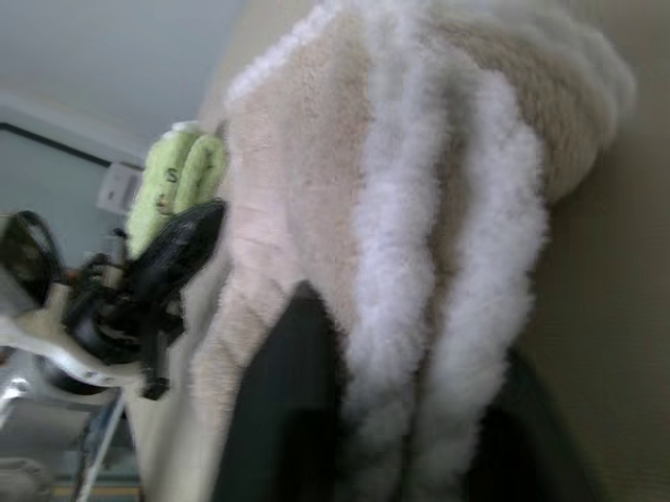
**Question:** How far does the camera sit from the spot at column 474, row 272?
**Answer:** 5.8 cm

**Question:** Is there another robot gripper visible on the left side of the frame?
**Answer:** Yes, there's another gripper on the left side.

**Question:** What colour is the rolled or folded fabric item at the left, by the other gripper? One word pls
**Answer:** Green

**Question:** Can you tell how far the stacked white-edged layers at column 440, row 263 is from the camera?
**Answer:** 6.1 cm

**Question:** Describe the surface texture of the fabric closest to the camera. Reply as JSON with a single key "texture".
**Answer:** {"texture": "fluffy"}

